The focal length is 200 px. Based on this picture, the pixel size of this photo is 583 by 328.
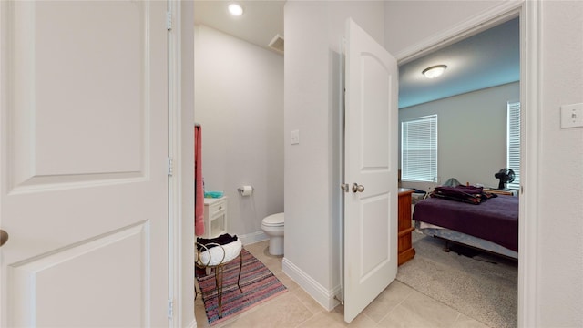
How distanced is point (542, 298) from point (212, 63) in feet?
10.9

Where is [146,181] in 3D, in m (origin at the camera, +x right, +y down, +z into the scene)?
(-0.64, 0.08, 0.88)

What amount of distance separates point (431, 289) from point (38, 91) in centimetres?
255

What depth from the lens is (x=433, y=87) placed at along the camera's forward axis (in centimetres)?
391

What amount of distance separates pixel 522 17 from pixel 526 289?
1545 mm

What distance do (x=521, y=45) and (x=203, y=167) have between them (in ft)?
9.06

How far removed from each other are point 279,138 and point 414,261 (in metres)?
2.20

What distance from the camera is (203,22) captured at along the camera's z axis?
2.31 meters

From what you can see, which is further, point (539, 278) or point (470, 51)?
point (470, 51)

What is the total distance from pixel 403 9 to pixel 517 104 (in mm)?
3693

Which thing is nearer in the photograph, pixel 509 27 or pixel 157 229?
pixel 157 229

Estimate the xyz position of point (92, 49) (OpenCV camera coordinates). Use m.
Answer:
(-0.71, -0.41, 0.71)

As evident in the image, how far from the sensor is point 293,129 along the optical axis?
1845 mm

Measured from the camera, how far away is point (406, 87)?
3936 mm

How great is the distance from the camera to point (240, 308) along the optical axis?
4.74 feet

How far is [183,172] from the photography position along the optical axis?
1110 mm

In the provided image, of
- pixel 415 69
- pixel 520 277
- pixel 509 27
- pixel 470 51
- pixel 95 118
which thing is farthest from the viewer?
pixel 415 69

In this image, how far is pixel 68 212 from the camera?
651mm

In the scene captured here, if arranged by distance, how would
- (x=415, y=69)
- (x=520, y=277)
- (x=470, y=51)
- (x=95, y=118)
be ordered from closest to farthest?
(x=95, y=118) < (x=520, y=277) < (x=470, y=51) < (x=415, y=69)

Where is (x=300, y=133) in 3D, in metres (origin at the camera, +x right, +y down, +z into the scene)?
(0.08, -0.27, 1.76)

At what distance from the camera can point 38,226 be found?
0.59 metres

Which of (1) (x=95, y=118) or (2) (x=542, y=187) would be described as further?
(2) (x=542, y=187)

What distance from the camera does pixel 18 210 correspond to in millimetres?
559
